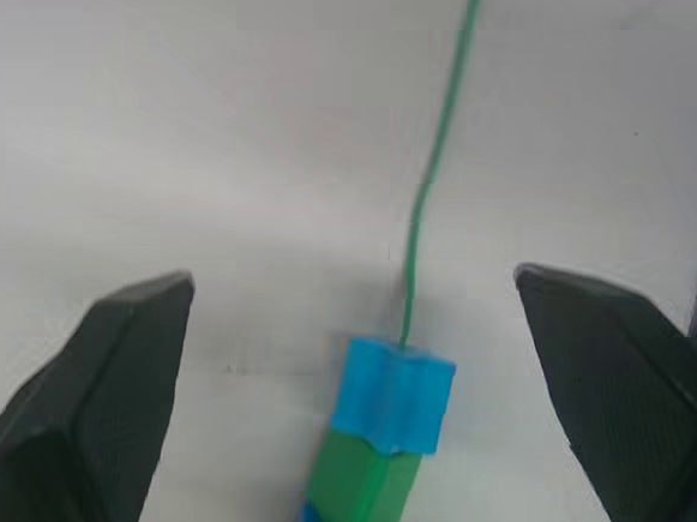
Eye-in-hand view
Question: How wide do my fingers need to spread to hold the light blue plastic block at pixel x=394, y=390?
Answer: 3.2 centimetres

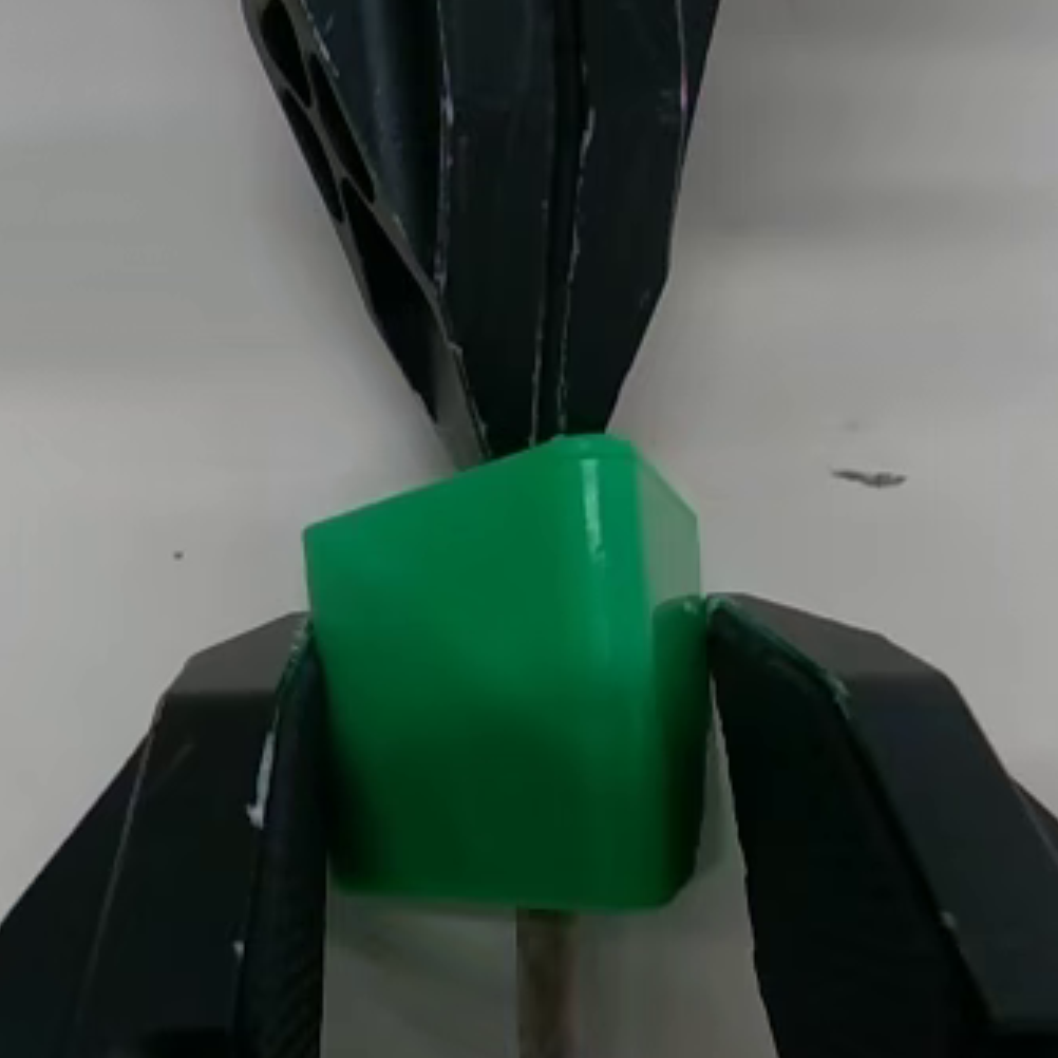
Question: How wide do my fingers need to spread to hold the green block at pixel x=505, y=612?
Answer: 2.7 centimetres

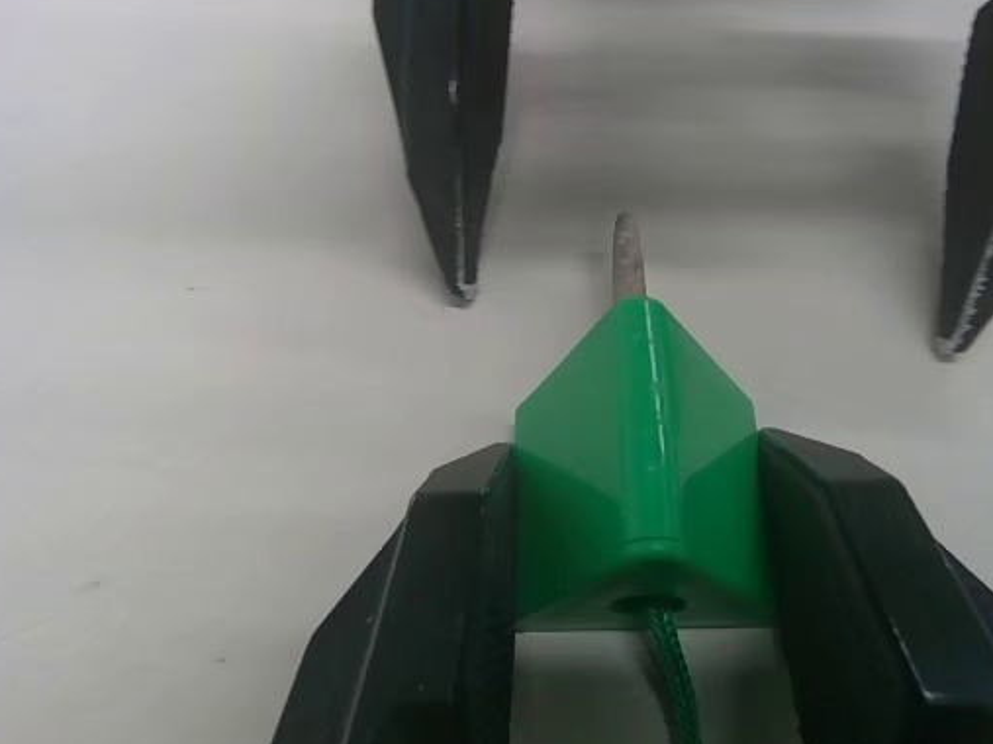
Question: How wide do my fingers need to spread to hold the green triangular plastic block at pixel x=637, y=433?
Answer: 2.8 centimetres

